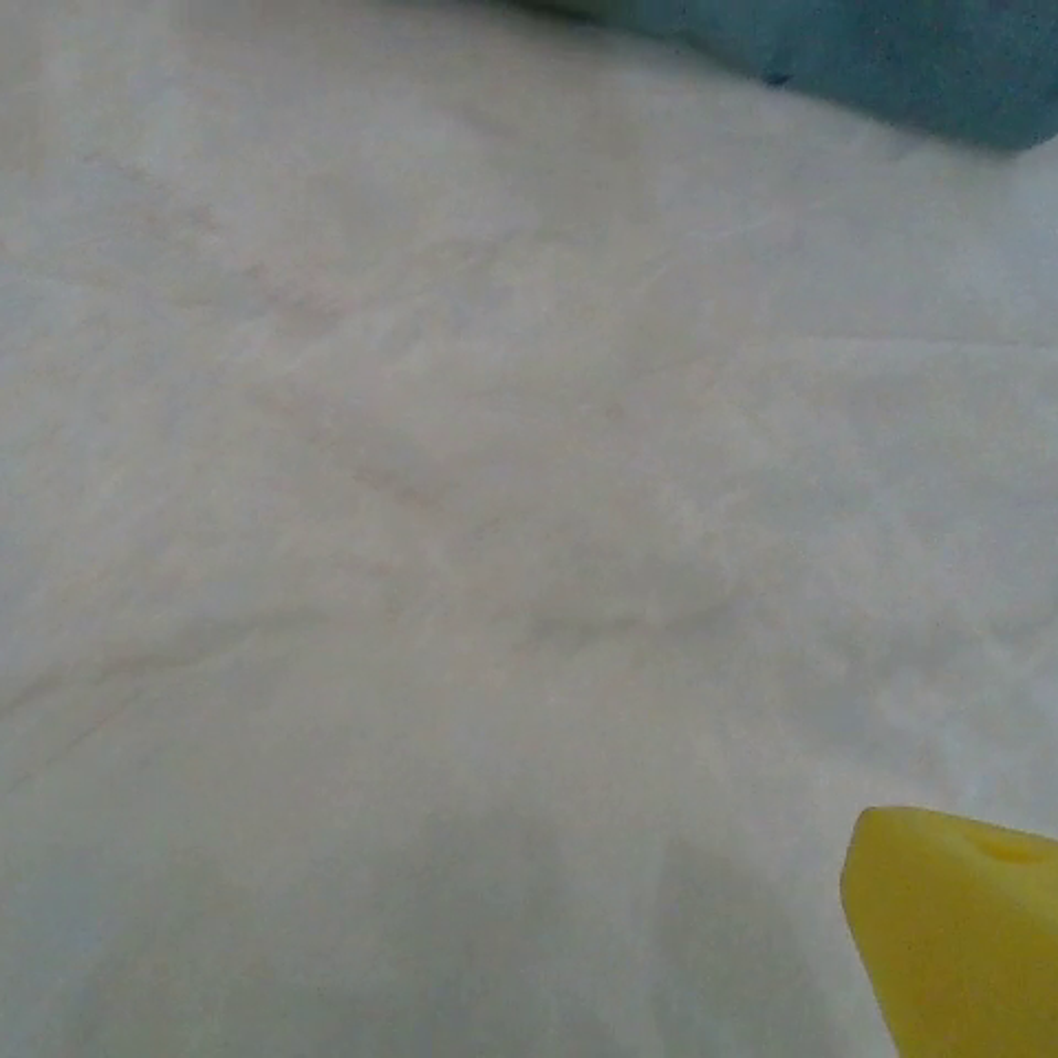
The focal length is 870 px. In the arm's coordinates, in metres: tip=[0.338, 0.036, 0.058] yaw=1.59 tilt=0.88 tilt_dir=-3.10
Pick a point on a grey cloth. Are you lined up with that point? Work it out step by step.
Grey cloth: at (984, 71)
Going straight down, the gripper lands at: (415, 876)
Error right in the image ≈ 0.118 m
Error up in the image ≈ 0.151 m
Image right, in the arm's axes = (cos(yaw), sin(yaw)) = (cos(1.59), sin(1.59)) = (-0.019, 1.000)
Image up, in the arm's axes = (-sin(yaw), cos(yaw)) = (-1.000, -0.019)
Move = error right * image right + error up * image up = 0.118 * (-0.019, 1.000) + 0.151 * (-1.000, -0.019) = (-0.153, 0.115) m
Goal = tip + move = (0.338, 0.036) + (-0.153, 0.115) = (0.185, 0.151) m
Length of the move = sqrt((-0.153)^2 + 0.115^2) = 0.191 m
Lined up (within 0.02 m)? 0.191 >= 0.02, so no
